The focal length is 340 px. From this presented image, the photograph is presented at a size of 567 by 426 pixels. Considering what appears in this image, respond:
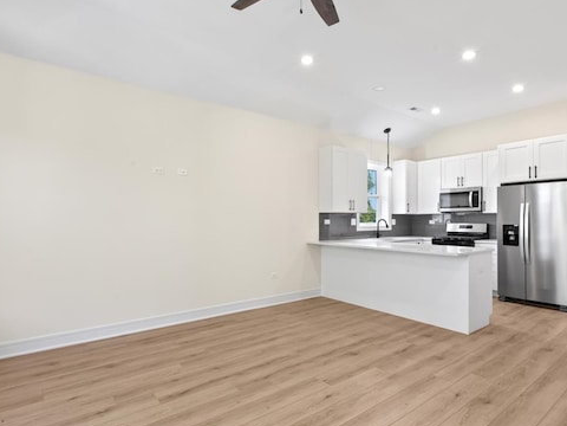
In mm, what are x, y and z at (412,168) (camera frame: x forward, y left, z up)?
(6728, -2640, 892)

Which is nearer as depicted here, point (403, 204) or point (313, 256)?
point (313, 256)

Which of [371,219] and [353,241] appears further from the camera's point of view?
[371,219]

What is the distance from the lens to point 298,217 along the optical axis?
18.1ft

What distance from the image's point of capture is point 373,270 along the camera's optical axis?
468 centimetres

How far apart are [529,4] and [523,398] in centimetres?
315

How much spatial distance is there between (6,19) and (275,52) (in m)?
2.39

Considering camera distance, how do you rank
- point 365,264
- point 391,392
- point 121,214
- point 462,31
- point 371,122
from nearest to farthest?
1. point 391,392
2. point 462,31
3. point 121,214
4. point 365,264
5. point 371,122

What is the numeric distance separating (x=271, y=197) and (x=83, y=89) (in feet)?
8.56

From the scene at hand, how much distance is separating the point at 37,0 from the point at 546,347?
5.59 m

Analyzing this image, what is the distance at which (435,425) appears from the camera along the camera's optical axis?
2.01 m

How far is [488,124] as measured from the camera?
5.91m

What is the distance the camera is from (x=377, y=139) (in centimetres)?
659

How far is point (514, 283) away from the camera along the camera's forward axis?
4.82m

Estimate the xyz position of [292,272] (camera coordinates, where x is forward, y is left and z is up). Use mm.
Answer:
(5402, -161, -954)

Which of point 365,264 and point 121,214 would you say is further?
point 365,264

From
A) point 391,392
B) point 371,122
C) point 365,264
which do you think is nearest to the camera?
point 391,392

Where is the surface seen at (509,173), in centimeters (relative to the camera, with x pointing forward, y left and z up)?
(507, -355, 62)

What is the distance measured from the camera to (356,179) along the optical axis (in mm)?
5920

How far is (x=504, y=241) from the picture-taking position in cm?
493

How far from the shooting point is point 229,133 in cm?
484

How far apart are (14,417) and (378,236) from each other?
5751 mm

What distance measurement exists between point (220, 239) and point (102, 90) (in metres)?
2.18
